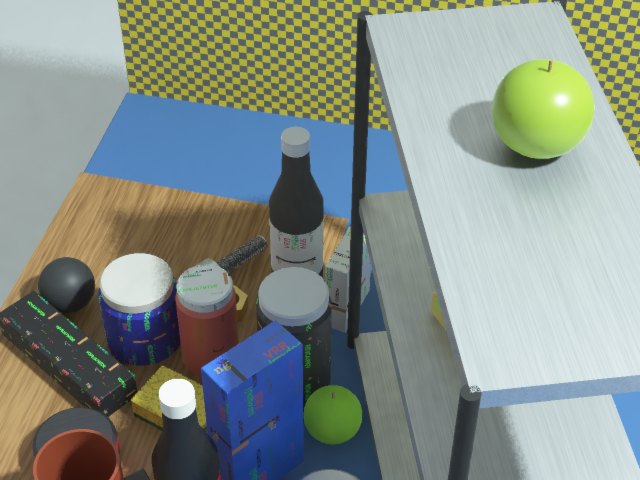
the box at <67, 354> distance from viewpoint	1.30 m
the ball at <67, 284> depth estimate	1.34 m
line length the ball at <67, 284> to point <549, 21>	0.62 m
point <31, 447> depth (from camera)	1.26 m
